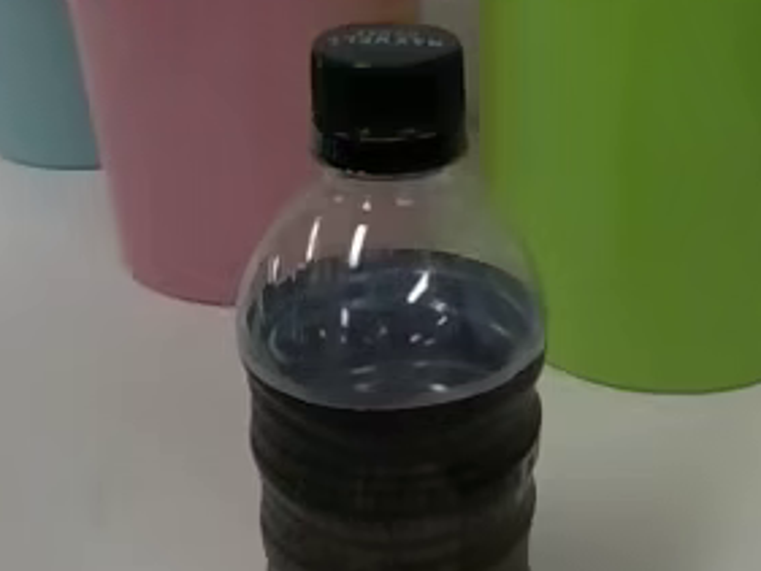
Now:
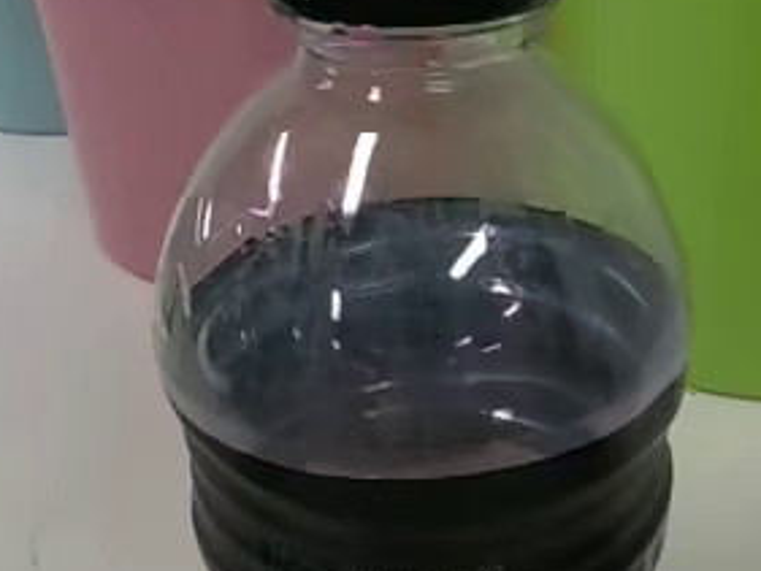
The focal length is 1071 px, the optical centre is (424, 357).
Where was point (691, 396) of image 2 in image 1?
[594, 387]
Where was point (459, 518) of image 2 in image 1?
[411, 433]
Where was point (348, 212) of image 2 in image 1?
[352, 267]
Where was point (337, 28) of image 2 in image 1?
[347, 172]
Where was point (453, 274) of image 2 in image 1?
[409, 300]
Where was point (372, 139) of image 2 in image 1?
[365, 228]
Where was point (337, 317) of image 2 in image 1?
[345, 323]
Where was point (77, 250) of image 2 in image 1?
[107, 268]
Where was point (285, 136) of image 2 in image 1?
[317, 223]
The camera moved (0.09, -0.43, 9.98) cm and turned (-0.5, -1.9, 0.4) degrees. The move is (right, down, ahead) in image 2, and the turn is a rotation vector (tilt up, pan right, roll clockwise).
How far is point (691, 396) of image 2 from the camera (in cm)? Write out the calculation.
Match in image 1: (594, 387)
Lens distortion: small
Corrected for the turn = (594, 387) rotated by (0.5, 1.9, -0.4) degrees = (631, 376)
Shift in x = 631 − 691 = -60 px
Pixels from centre = 631 − 424 = 207 px
Depth = (focal length × move right − pixels from centre × move ahead) ÷ shift = (1071 × 0.09 − 207 × 9.98) ÷ (-60) = (96.39 − 2065.86) ÷ (-60) = -1969.47 ÷ (-60) = 32.8 cm
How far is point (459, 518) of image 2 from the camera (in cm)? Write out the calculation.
Match in image 1: (411, 433)
Lens distortion: small
Corrected for the turn = (411, 433) rotated by (0.5, 1.9, -0.4) degrees = (447, 424)
Shift in y = 424 − 518 = -94 px
Pixels from centre = 424 − 357 = 67 px
Depth = (focal length × move down − pixels from centre × move ahead) ÷ shift = (1071 × (-0.43) − 67 × 9.98) ÷ (-94) = (-460.53 − 668.66) ÷ (-94) = -1129.19 ÷ (-94) = 12.0 cm
